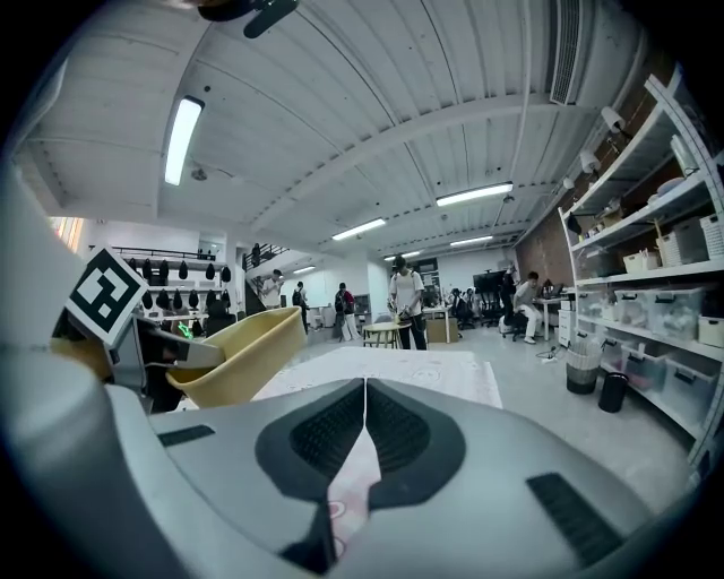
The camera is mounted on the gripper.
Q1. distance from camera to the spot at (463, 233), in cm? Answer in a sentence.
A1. From the viewpoint of this photo, the spot at (463, 233) is 455.3 cm away.

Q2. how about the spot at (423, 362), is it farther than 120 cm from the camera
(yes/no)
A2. no

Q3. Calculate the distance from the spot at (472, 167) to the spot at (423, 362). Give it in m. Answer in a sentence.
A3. distance from the spot at (472, 167) to the spot at (423, 362) is roughly 3.024 m

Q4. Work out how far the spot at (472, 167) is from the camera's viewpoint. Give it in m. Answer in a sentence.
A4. The camera is separated from the spot at (472, 167) by 2.063 m.

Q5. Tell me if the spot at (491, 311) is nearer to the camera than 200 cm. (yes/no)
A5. no

